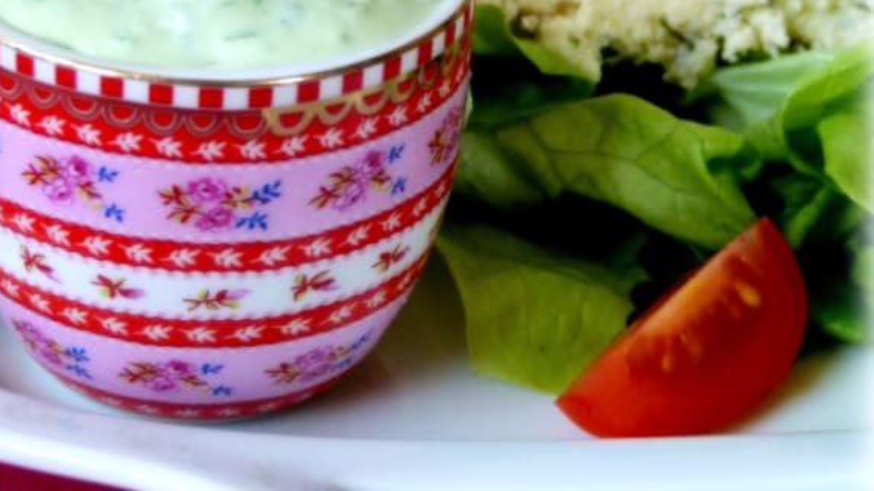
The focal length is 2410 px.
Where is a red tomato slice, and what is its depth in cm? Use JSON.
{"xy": [699, 345], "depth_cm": 26.9}
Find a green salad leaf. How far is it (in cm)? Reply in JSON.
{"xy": [620, 165], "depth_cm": 29.5}
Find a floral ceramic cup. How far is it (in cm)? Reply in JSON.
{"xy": [200, 190], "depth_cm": 23.8}
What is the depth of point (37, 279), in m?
0.248
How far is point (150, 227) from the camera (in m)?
0.240
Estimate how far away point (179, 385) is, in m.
0.254
